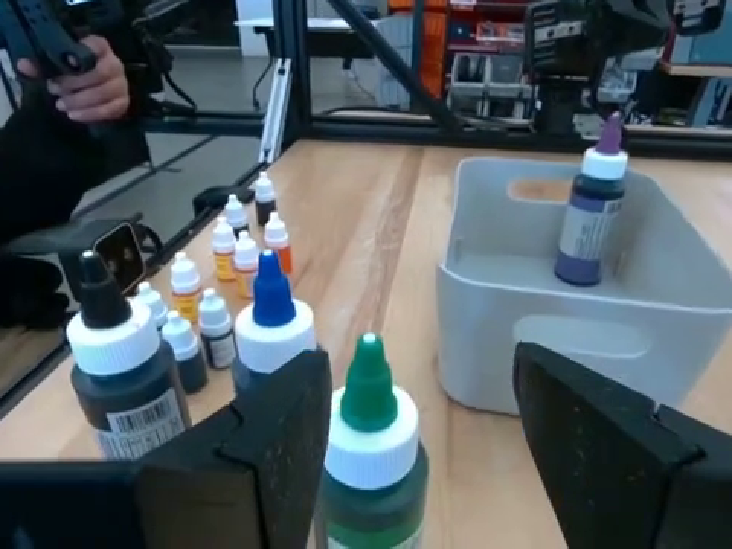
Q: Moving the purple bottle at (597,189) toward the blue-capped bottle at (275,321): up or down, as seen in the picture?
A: down
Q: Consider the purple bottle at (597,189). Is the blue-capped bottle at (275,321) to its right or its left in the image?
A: left
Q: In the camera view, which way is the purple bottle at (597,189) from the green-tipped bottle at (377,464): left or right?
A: right
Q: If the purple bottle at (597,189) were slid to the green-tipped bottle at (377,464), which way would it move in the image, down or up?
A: down
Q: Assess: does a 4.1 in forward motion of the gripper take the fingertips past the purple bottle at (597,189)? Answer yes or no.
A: No.
